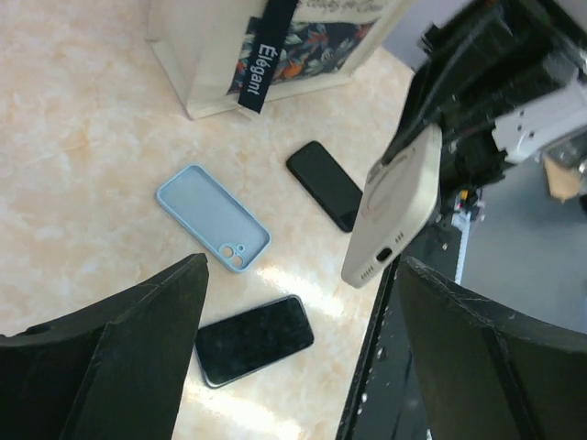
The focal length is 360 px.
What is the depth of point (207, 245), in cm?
45.4
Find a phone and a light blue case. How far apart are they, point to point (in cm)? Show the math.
Phone: at (245, 343), depth ≈ 43.3 cm
Light blue case: at (196, 201), depth ≈ 47.3 cm
Offset in the image plane ≈ 18.8 cm
Depth offset = 47.3 - 43.3 = 4.0 cm
Straight-line distance = sqrt(offset in the image plane^2 + depth offset^2) = sqrt(18.8^2 + 4.0^2) = 19.2 cm
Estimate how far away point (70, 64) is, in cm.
46.5
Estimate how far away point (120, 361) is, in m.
0.081
